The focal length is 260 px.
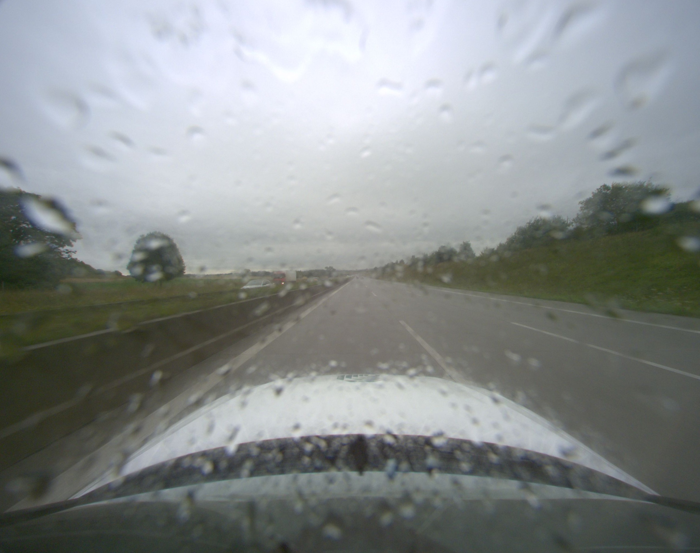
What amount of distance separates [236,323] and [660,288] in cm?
2044

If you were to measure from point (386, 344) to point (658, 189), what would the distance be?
34.2 m

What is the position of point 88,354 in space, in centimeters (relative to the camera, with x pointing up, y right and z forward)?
(-89, -302, 297)

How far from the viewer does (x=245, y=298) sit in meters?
8.64

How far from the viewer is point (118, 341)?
3378 millimetres

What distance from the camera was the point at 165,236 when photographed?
142 ft

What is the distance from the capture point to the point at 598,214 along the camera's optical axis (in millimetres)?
28905

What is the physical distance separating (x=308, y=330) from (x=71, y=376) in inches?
199

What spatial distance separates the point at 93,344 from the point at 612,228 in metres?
37.1

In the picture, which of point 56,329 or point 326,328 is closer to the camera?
point 56,329

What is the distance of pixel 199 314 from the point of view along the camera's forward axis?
16.7ft

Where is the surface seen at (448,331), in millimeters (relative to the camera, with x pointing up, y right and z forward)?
(-1522, 2563, 7175)

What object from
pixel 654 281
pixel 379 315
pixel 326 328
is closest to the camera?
pixel 326 328

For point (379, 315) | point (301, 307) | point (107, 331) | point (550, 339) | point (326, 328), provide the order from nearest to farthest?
point (107, 331), point (550, 339), point (326, 328), point (379, 315), point (301, 307)

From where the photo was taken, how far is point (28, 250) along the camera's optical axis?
30743 millimetres

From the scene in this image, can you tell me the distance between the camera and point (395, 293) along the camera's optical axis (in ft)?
75.6

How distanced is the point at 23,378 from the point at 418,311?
1055 cm

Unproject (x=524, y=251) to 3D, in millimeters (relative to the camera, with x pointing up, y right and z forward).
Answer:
(3325, 24371, 37733)

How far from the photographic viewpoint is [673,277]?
1438 cm

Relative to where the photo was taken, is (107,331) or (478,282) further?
(478,282)

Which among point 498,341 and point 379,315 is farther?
point 379,315

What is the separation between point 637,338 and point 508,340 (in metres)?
2.99

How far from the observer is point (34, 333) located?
2895mm
